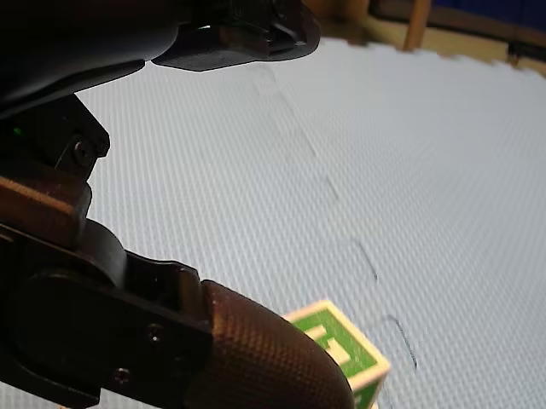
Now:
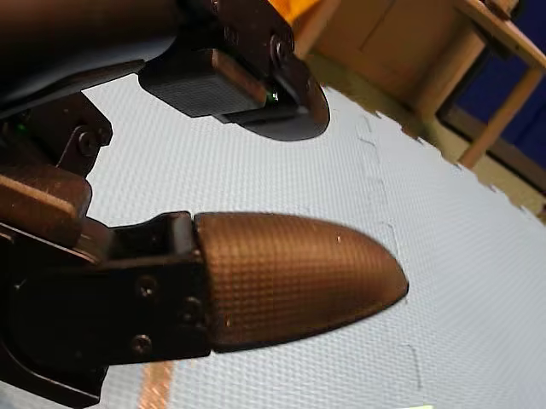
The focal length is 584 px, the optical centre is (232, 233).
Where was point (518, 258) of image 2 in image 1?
[463, 104]
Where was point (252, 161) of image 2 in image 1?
[132, 135]
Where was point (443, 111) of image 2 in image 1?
[373, 5]
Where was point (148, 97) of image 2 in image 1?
hidden
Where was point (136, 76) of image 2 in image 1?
hidden
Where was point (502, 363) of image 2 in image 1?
[476, 215]
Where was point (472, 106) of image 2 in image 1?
out of view
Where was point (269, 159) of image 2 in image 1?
[150, 125]
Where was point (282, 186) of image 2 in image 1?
[169, 143]
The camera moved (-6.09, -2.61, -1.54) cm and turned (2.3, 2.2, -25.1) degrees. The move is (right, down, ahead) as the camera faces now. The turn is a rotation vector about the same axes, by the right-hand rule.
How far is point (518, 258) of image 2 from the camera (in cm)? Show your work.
In image 1: (463, 104)
Lens distortion: too large to triangulate
Depth: about 48.7 cm
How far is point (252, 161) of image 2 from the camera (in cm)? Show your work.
In image 1: (132, 135)
Lens distortion: small
Corrected for the turn = (132, 135) rotated by (-2.3, -2.2, 25.1) degrees = (156, 120)
Shift in x = 156 - 252 = -96 px
Pixels from centre = 156 - 232 = -76 px
Depth = (focal length * move right - pixels from centre * move ahead) / shift = (584 * (-6.09) - (-76) * (-1.54)) / (-96) = (-3556.56 - 117.04) / (-96) = -3673.6 / (-96) = 38.3 cm
